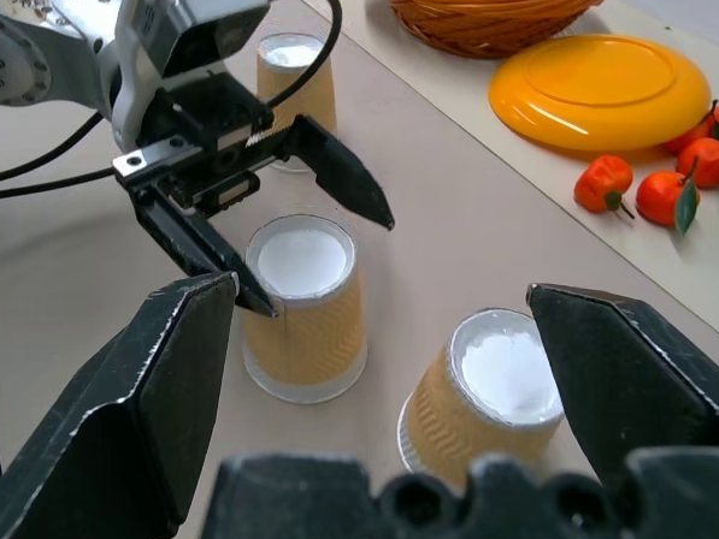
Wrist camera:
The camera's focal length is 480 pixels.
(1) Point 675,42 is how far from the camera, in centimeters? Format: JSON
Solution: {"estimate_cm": 57.3}
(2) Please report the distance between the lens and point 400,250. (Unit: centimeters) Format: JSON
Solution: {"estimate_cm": 33.5}
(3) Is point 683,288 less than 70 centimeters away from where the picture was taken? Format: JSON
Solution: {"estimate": true}
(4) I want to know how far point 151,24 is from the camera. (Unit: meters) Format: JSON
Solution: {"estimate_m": 0.166}
